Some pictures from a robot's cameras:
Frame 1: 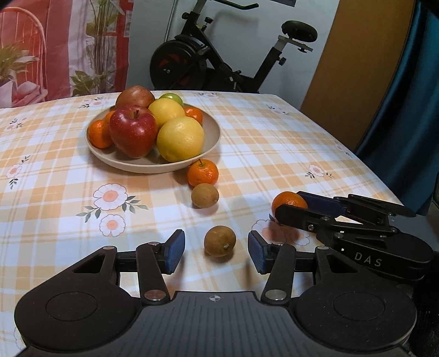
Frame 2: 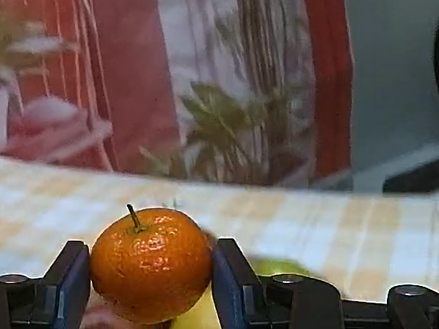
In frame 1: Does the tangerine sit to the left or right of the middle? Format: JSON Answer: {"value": "right"}
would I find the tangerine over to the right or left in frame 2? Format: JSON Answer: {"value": "left"}
